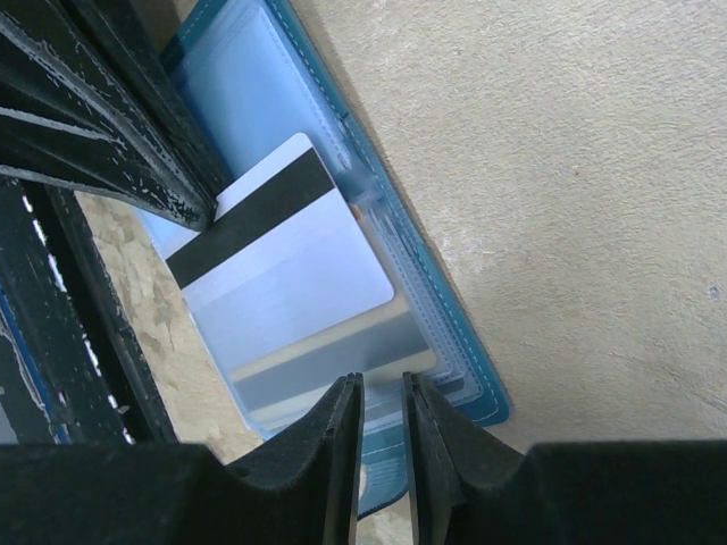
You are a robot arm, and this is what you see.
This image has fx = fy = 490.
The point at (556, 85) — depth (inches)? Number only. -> 4.6
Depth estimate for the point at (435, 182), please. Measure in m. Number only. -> 0.139
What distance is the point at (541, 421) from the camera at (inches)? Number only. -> 5.5
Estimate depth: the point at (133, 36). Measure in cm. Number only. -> 14.0
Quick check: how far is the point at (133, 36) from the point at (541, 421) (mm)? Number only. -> 159
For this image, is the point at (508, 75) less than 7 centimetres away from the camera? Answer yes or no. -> no
